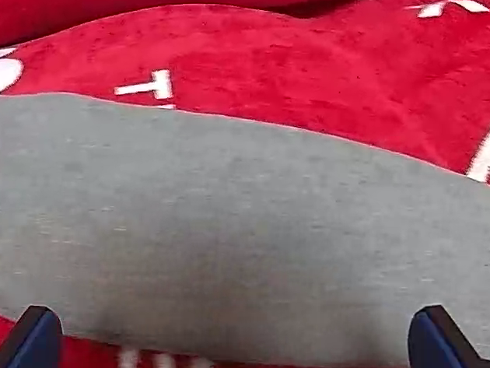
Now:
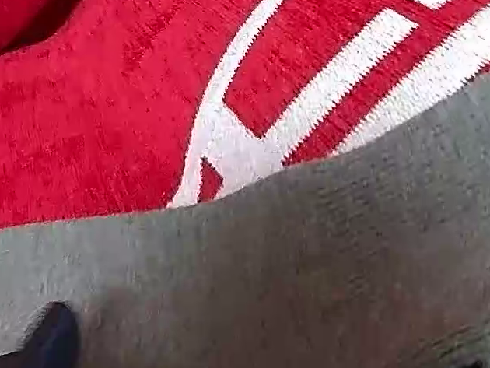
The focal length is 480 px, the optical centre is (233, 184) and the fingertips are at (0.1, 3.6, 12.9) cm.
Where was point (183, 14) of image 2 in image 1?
[475, 69]
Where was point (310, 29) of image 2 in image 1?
out of view
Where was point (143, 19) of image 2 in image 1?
[438, 55]
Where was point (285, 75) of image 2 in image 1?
out of view
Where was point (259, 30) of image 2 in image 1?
out of view
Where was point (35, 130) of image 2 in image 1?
[358, 89]
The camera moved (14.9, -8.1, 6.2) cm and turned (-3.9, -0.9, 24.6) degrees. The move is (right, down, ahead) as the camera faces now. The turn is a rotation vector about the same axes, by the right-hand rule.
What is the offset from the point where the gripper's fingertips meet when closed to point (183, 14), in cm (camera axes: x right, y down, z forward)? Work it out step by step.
Same point in image 1: (475, 69)
Lens distortion: too large to triangulate
Estimated depth ≈ 23.5 cm
Right of the camera ≈ -2.5 cm
Down from the camera ≈ -8.7 cm
Offset = (right, down, depth) − fingertips = (-2.5, -8.7, 23.5) − (0.1, 3.6, 12.9) = (-2.6, -12.3, 10.6) cm
Would closing now pinch that exact spot? no
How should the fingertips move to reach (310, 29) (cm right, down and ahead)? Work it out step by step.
Same point in image 1: out of view, so can't triangulate
Estimated depth ≈ 17.8 cm
Right of the camera ≈ 3.0 cm
Down from the camera ≈ -6.0 cm
Offset = (right, down, depth) − fingertips = (3.0, -6.0, 17.8) − (0.1, 3.6, 12.9) = (2.9, -9.6, 4.9) cm
Would closing now pinch that exact spot? no
